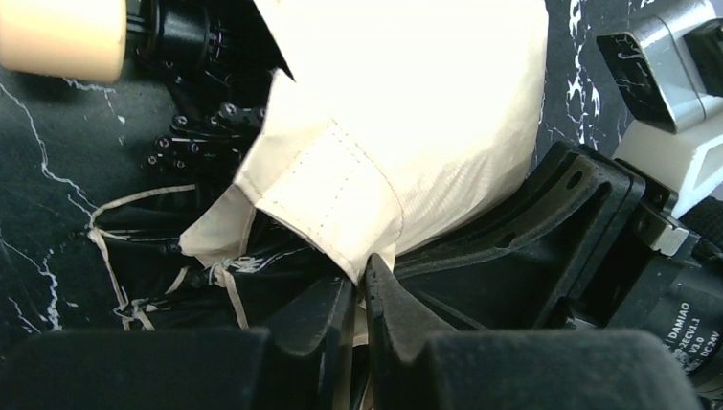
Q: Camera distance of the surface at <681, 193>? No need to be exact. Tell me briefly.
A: 135mm, roughly.
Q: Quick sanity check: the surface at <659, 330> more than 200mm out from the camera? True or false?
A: False
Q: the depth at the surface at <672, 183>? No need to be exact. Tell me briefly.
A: Around 139mm.
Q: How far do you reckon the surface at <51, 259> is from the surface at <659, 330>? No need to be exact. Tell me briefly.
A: About 209mm apart.
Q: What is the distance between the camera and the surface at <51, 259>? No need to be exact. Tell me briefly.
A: It's about 132mm away.
